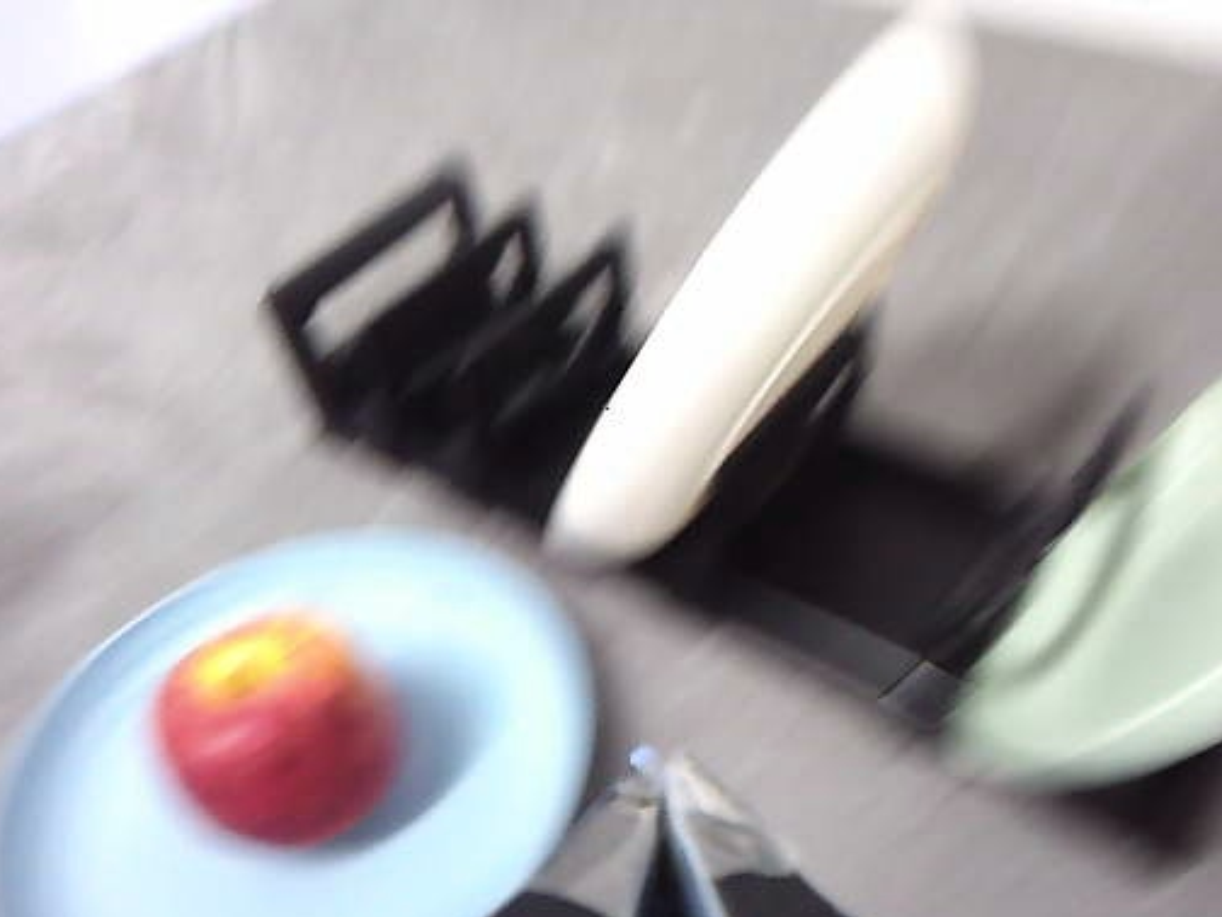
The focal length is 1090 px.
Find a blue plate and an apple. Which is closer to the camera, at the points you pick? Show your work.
Blue plate: at (464, 731), depth: about 39.4 cm
Apple: at (275, 724), depth: about 32.3 cm
Comparison: 32.3 < 39.4
Closer: apple
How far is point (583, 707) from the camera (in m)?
0.403
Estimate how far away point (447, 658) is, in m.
0.418
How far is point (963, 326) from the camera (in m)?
0.519
